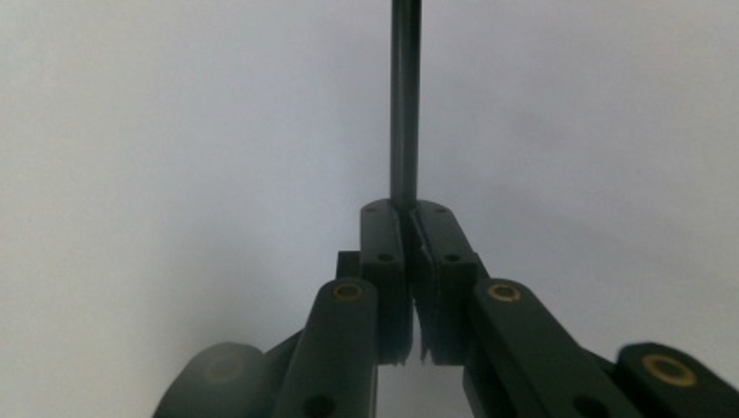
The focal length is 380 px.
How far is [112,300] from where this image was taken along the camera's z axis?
0.151 metres

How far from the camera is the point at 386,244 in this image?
0.078m

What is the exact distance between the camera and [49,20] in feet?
0.646

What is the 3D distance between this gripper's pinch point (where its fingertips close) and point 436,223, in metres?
0.031

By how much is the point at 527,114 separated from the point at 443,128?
32mm

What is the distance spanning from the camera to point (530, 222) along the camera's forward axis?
0.134 metres

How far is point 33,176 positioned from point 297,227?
0.131 metres

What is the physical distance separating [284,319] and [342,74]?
0.103 metres

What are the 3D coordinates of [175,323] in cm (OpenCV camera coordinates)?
(-7.4, 4.4, 14.5)

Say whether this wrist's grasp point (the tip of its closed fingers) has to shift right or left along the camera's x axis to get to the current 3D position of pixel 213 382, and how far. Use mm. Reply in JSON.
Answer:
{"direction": "left", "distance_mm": 30}

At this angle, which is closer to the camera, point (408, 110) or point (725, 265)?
point (408, 110)

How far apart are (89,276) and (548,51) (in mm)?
208

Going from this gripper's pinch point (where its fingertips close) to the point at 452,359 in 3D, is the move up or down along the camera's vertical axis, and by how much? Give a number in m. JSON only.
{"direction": "down", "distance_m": 0.022}

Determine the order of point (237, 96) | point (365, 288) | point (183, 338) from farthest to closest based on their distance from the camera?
point (237, 96), point (183, 338), point (365, 288)

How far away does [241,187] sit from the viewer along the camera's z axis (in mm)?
156

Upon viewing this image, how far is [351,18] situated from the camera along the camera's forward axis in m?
0.169

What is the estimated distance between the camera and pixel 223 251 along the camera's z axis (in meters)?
0.149

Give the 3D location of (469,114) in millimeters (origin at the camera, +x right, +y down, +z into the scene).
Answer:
(40, -37, 148)

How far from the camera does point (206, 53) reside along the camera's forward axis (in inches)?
6.92

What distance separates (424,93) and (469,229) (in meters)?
0.058

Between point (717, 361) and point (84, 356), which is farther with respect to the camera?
point (84, 356)

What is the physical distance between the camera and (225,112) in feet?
0.544

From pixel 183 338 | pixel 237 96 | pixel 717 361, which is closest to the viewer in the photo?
pixel 717 361

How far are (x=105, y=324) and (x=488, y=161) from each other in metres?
0.163

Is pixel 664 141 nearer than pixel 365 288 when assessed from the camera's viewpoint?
No

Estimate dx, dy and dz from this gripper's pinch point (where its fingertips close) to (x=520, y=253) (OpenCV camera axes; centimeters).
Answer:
(4.4, 0.9, 2.0)

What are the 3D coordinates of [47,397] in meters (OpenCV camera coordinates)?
(-0.123, 0.073, 0.145)
